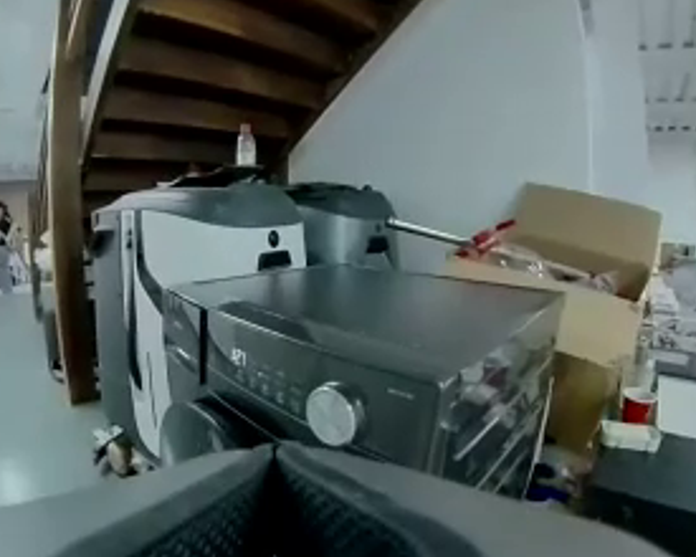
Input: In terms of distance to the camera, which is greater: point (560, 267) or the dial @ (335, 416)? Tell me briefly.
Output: The more distant is point (560, 267).
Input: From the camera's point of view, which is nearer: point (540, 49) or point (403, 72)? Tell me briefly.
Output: Point (540, 49) is in front.
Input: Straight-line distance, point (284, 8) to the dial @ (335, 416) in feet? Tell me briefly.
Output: 5.5 feet
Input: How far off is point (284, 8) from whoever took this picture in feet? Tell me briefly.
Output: Roughly 4.6 feet.
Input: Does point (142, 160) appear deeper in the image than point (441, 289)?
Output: Yes.
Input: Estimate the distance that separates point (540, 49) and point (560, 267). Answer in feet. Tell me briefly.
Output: Straight line: 3.0 feet.
